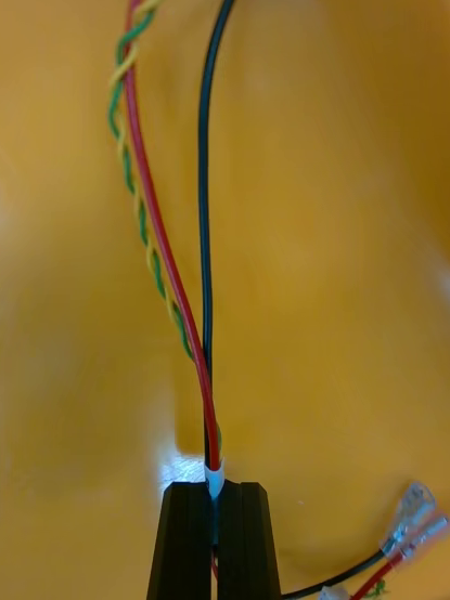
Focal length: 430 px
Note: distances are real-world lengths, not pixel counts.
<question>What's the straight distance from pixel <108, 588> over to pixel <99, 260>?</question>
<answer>10.6 cm</answer>
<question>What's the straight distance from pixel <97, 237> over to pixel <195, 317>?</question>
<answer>2.8 cm</answer>
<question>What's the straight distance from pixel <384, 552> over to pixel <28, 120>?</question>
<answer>14.8 cm</answer>
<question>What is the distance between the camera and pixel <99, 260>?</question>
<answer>9.2 cm</answer>
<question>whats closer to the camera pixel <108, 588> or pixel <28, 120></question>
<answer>pixel <28, 120></answer>
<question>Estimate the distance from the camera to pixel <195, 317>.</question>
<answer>9.8 cm</answer>
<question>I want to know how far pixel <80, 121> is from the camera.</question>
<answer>8.1 cm</answer>
